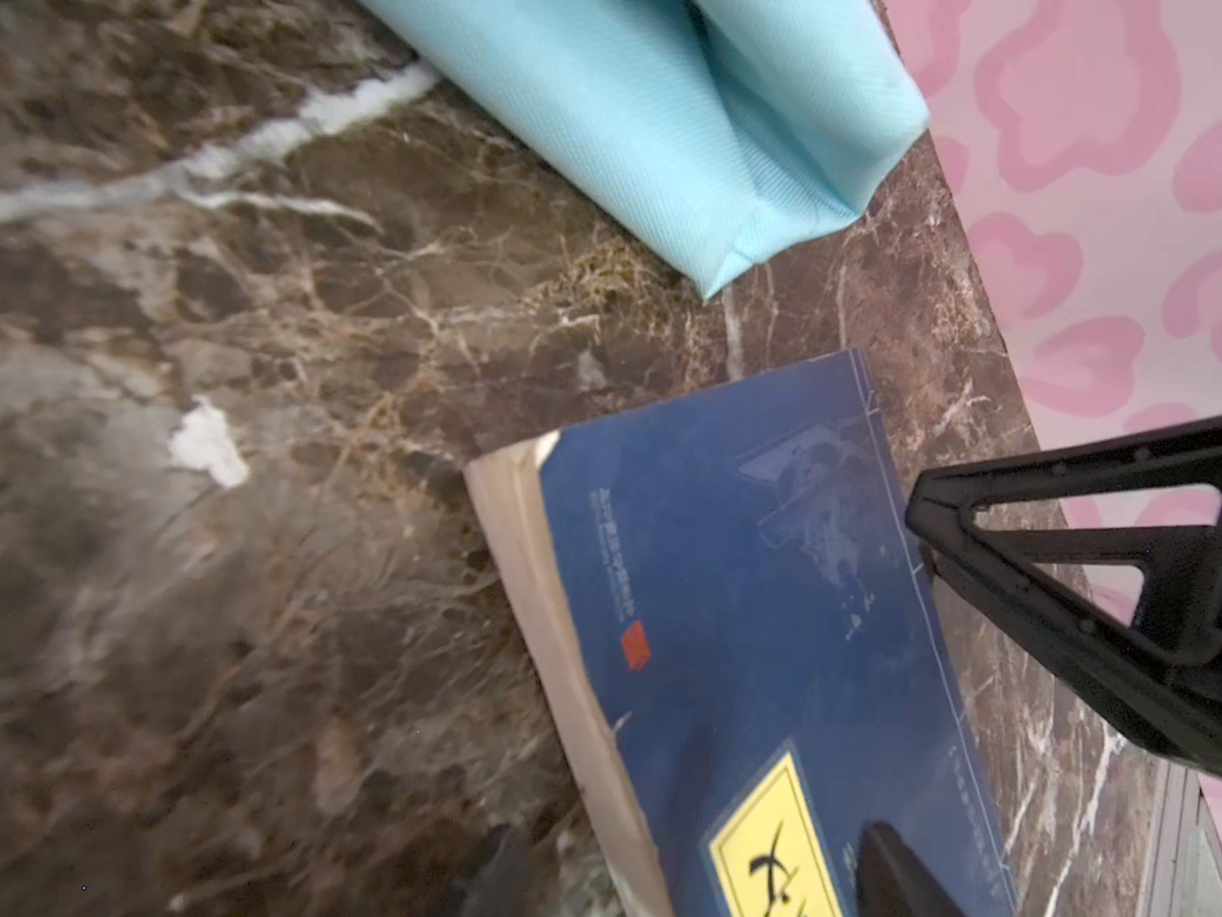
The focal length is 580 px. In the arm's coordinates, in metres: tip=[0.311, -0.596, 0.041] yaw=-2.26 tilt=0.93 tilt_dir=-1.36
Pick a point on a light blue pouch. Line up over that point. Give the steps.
Light blue pouch: pixel (729, 117)
Spot straight below the gripper: (650, 847)
Offset right in the image ≈ 0.010 m
Offset up in the image ≈ 0.137 m
Image right, in the arm's axes = (cos(yaw), sin(yaw)) = (cos(-2.26), sin(-2.26)) = (-0.636, -0.772)
Image up, in the arm's axes = (-sin(yaw), cos(yaw)) = (0.772, -0.636)
Move = offset right × image right + offset up × image up = 0.010 × (-0.636, -0.772) + 0.137 × (0.772, -0.636) = (0.099, -0.095) m
New position = tip + move = (0.311, -0.596) + (0.099, -0.095) = (0.410, -0.691) m
Length of the move = √(0.099² + (-0.095)²) = 0.137 m
Lined up before moving (within 0.02 m)? 0.137 ≥ 0.02, so no
